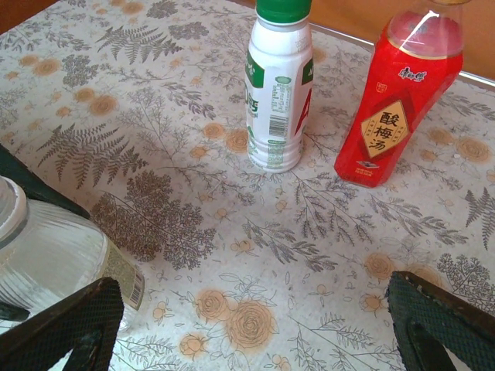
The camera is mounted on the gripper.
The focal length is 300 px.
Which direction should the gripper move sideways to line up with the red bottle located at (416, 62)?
right
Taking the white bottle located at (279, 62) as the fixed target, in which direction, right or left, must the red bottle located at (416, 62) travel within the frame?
left
